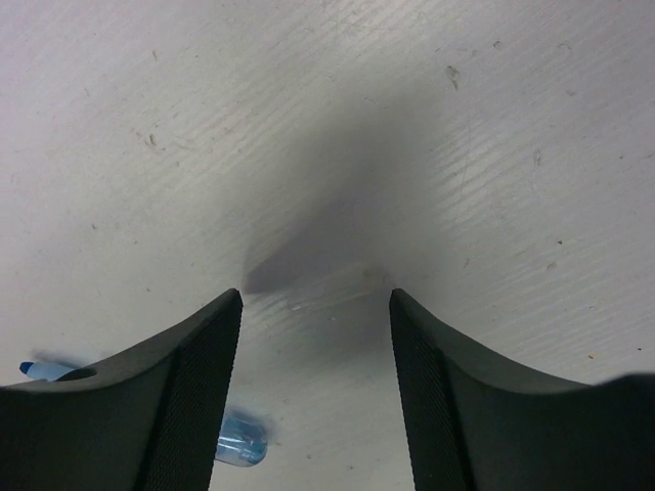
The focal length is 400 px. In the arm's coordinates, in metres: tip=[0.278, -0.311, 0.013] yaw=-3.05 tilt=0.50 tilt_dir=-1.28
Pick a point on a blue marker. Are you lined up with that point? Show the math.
Blue marker: at (242, 445)
Spot straight below the gripper: (314, 304)
Gap right in the picture ≈ -0.031 m
Gap up in the picture ≈ -0.065 m
Picture right, in the arm's axes = (cos(yaw), sin(yaw)) = (cos(-3.05), sin(-3.05)) = (-0.996, -0.091)
Picture up, in the arm's axes = (-sin(yaw), cos(yaw)) = (0.091, -0.996)
Move = gap right × picture right + gap up × picture up = -0.031 × (-0.996, -0.091) + (-0.065) × (0.091, -0.996) = (0.025, 0.068) m
New position = tip + move = (0.278, -0.311) + (0.025, 0.068) = (0.303, -0.243) m
Length of the move = √(0.025² + 0.068²) = 0.072 m
Lined up (within 0.02 m)? 0.072 ≥ 0.02, so no
